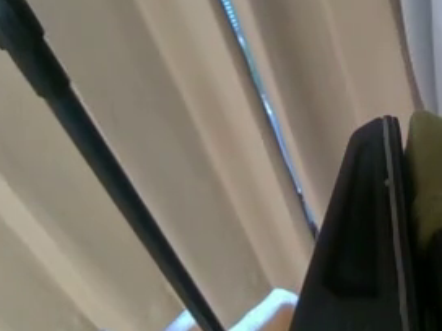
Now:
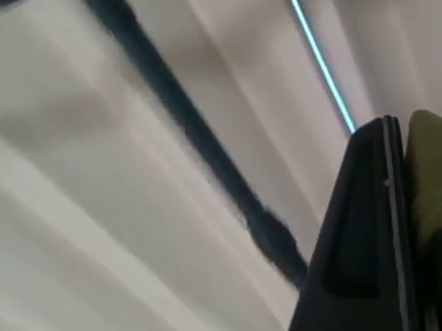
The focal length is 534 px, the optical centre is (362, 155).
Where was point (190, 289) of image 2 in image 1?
[38, 192]
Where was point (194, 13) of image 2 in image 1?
out of view
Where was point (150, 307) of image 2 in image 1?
out of view
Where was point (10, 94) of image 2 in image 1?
out of view
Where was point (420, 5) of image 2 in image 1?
out of view
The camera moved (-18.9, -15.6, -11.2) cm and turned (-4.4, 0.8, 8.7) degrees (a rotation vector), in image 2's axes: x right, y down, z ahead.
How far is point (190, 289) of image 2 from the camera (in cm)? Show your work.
Same point in image 1: (38, 192)
Lens distortion: small
Corrected for the turn = (38, 192) rotated by (4.4, -0.8, -8.7) degrees = (36, 200)
Shift in x = 36 − 190 = -154 px
Pixels from centre = 36 − 362 = -326 px
Depth = (focal length × move right − pixels from centre × move ahead) ÷ shift = (534 × (-18.9) − (-326) × (-11.2)) ÷ (-154) = (-10092.6 − 3651.2) ÷ (-154) = -13743.8 ÷ (-154) = 89.2 cm
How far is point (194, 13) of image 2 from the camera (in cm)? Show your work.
Same point in image 1: out of view, so can't triangulate
Estimated depth ≈ 59.8 cm
